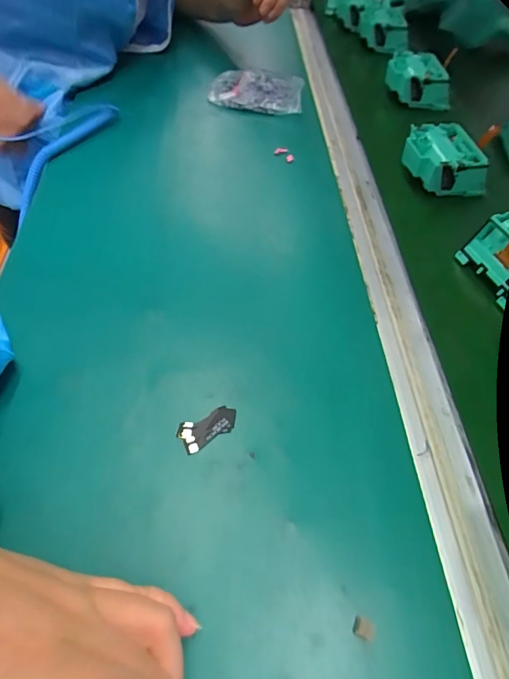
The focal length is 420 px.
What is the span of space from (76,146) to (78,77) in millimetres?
108

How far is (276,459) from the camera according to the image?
0.873 feet

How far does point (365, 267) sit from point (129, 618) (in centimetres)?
31.2

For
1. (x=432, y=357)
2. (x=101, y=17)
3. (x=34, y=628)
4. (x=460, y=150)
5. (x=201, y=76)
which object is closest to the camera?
(x=34, y=628)

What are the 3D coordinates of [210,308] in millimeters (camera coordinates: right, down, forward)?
(-57, -41, 548)

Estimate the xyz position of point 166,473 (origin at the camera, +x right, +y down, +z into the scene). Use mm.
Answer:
(-53, 82, 255)

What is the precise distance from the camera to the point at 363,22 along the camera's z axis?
71.6 centimetres

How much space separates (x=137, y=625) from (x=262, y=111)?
1.799ft

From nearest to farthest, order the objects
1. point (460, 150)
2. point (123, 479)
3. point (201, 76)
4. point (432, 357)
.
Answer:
point (123, 479) → point (432, 357) → point (460, 150) → point (201, 76)

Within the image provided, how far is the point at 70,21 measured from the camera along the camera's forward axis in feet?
1.534

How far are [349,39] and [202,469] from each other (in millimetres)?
868

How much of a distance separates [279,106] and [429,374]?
0.405m

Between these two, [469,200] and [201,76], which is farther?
[201,76]

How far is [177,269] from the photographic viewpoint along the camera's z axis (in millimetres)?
542

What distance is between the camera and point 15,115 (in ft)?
1.419

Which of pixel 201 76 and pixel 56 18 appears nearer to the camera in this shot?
pixel 56 18

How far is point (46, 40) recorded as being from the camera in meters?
0.476

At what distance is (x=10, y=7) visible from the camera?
43.1cm

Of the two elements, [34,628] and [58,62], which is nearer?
[34,628]

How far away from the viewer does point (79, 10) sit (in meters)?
0.464

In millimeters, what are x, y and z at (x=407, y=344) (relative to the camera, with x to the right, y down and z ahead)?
(118, 4, 323)

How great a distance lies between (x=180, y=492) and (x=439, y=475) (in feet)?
0.530

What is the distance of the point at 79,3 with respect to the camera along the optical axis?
0.457 meters
